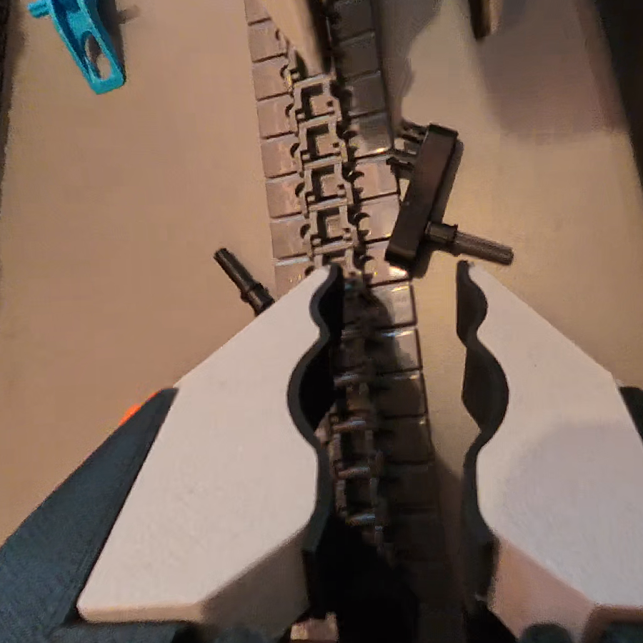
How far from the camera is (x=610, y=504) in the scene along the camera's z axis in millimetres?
69

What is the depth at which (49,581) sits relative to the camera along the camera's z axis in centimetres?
6.9

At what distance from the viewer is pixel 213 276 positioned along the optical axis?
6.95 inches

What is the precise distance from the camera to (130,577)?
0.069m

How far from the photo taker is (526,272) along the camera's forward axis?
145 millimetres

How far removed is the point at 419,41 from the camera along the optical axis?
161 mm

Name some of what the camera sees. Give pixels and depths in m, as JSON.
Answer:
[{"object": "small black peg", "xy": [243, 279], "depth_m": 0.166}, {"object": "pale table", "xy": [130, 209], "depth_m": 0.189}]

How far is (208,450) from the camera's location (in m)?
0.085
